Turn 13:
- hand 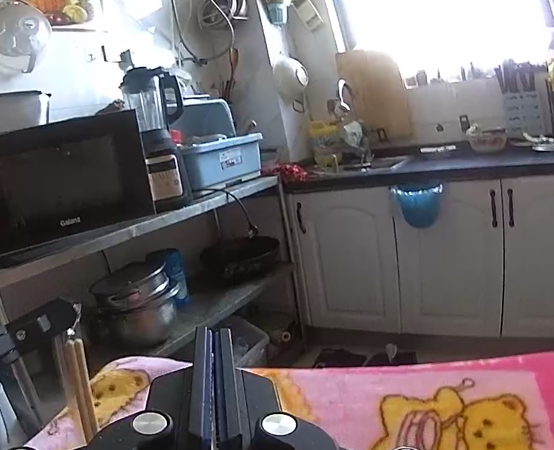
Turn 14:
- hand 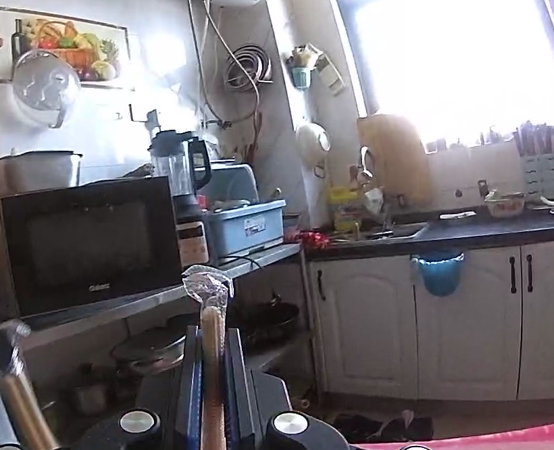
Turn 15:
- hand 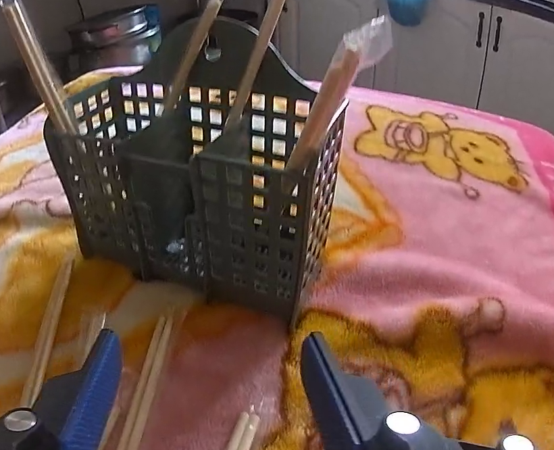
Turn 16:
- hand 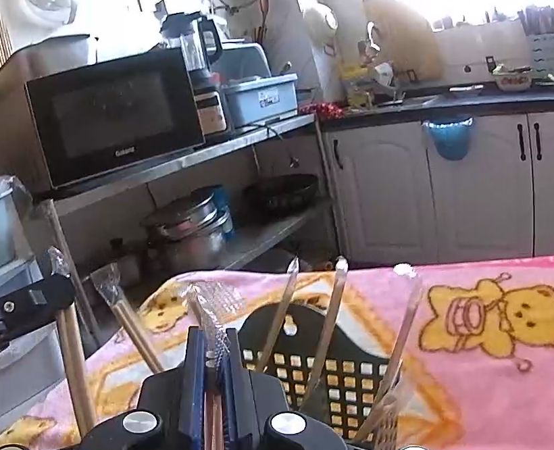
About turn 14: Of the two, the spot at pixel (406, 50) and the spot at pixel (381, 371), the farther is the spot at pixel (406, 50).
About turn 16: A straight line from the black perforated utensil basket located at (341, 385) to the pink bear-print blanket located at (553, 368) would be 0.26 m long.
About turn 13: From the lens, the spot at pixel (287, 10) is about 1.89 m away.
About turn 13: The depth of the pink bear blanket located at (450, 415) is 0.45 m.
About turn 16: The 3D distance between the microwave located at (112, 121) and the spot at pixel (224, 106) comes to 0.48 m.
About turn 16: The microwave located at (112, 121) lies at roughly 0.87 m from the camera.
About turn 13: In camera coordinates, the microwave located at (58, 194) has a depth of 0.80 m.
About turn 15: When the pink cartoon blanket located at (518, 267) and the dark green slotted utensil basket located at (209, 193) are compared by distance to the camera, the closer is the dark green slotted utensil basket.
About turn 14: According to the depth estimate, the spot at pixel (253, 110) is 1.89 m from the camera.
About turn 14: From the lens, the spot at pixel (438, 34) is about 1.86 m away.
